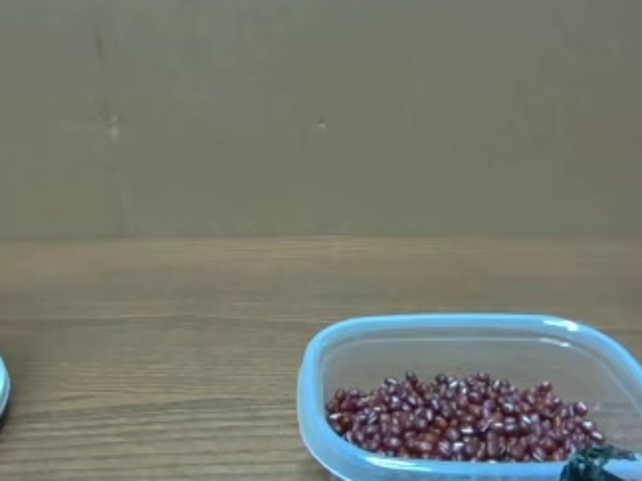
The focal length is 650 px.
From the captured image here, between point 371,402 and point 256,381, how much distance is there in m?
0.10

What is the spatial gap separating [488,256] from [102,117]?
37.1cm

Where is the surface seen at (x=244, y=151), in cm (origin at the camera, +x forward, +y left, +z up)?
(59.4, 7.2, 8.2)

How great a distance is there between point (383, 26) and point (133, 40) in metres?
0.21

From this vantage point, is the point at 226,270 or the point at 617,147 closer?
the point at 226,270

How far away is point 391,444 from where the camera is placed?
0.993 feet

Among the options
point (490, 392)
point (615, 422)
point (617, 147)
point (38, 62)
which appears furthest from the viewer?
point (617, 147)

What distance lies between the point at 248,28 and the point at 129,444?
14.13 inches

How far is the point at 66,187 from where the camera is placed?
60.5 cm

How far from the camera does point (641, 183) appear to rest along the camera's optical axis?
2.022 ft

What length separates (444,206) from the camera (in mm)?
621

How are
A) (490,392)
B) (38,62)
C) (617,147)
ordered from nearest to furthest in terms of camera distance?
(490,392) → (38,62) → (617,147)

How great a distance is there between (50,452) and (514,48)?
0.47 meters

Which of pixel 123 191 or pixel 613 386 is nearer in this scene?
pixel 613 386

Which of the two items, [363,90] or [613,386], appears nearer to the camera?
[613,386]

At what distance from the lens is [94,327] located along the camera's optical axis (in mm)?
473

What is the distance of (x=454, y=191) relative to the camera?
0.61 meters

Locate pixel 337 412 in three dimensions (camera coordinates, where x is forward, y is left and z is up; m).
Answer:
(0.330, -0.008, -0.088)

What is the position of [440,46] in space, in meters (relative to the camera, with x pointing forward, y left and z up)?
(0.561, -0.099, 0.163)

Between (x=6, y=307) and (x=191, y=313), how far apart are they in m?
0.16

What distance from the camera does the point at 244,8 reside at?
0.54 m

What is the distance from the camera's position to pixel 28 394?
0.40m

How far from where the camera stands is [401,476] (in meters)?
0.25
